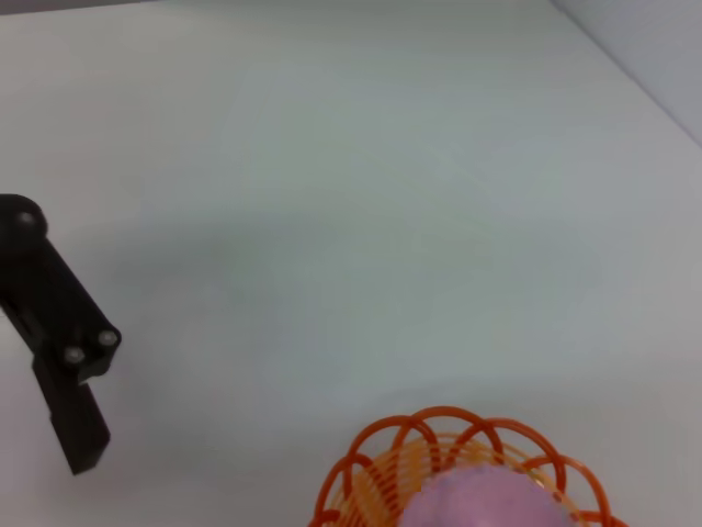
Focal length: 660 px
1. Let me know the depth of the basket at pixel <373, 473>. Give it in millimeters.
263 mm.
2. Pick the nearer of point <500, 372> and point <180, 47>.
Point <500, 372>.
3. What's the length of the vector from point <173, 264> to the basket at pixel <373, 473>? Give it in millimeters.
180 mm.
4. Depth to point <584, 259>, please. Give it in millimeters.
393 mm.
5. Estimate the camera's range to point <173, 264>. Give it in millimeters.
378 mm.
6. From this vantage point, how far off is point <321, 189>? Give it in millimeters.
428 mm.
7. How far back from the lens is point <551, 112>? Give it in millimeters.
498 mm.
